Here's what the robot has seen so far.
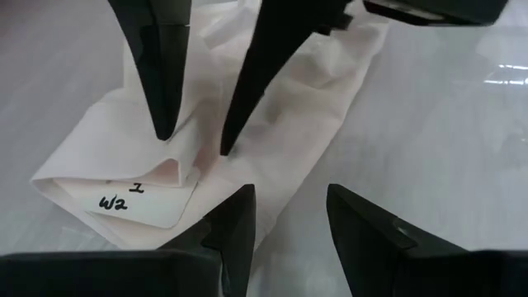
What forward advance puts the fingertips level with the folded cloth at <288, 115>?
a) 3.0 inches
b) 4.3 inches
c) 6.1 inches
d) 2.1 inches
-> d) 2.1 inches
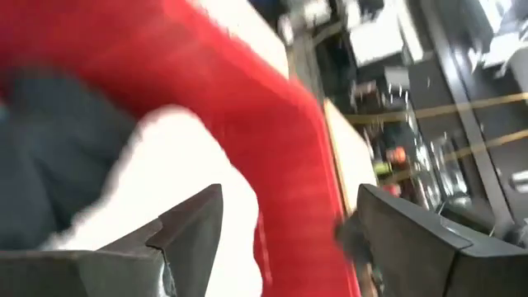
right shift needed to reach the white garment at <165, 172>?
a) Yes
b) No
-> b) No
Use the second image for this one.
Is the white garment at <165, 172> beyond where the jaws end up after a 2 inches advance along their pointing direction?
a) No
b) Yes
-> b) Yes
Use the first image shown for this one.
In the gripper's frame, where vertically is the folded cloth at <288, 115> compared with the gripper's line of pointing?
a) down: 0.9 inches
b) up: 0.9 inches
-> b) up: 0.9 inches
